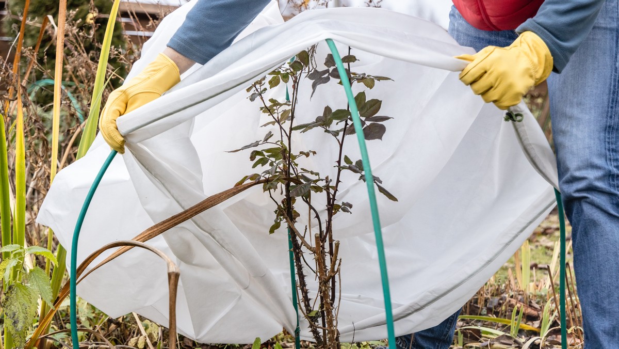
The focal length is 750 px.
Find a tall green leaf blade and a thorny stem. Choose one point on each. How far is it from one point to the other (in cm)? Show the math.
Tall green leaf blade: at (20, 179), depth ~ 160.3 cm
Thorny stem: at (290, 215), depth ~ 147.2 cm
Gap across the image ~ 58.6 cm
Depth gap = 160.3 - 147.2 = 13.1 cm
Distance = sqrt(gap across the image**2 + depth gap**2) = sqrt(58.6**2 + 13.1**2) = 60.0 cm
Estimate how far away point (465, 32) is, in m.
1.65
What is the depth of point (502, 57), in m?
1.24
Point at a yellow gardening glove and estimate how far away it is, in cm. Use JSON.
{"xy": [136, 96], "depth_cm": 136.2}
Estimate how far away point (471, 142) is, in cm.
157.3
